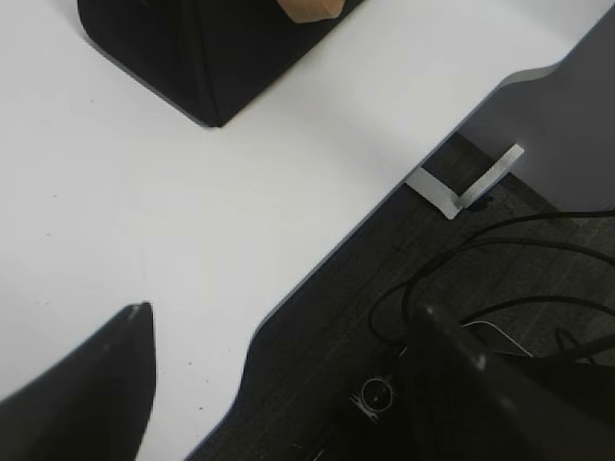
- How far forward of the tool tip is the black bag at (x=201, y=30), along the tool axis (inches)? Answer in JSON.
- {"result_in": 9}
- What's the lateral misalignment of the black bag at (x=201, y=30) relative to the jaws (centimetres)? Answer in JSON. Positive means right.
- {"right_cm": -4}
